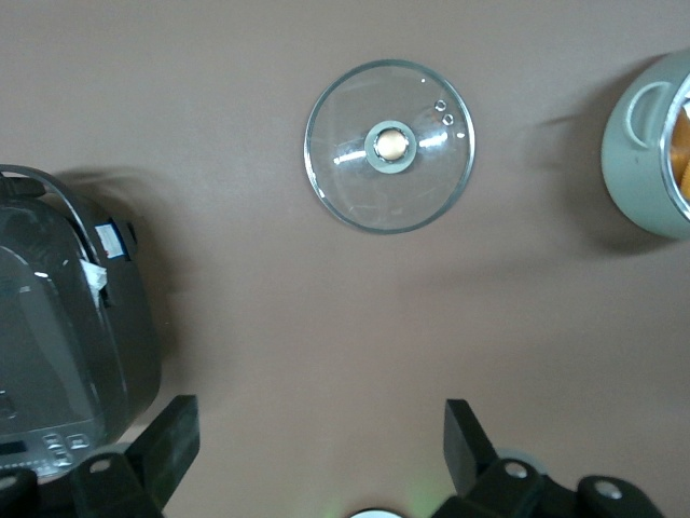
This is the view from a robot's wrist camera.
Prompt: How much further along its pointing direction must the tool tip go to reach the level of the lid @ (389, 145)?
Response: around 0.403m

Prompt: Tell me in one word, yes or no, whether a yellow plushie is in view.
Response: No

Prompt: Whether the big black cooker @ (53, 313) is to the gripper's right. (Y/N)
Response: N

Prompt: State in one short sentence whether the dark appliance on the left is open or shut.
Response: The dark appliance is shut.

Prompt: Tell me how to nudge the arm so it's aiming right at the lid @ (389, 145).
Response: 0.064m to the right, 0.183m up

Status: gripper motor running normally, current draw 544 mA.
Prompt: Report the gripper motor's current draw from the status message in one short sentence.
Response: The gripper motor is drawing 544 mA.

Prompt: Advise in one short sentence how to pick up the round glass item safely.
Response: Grip it by the knob in the middle and lift it gently, since glass can break.

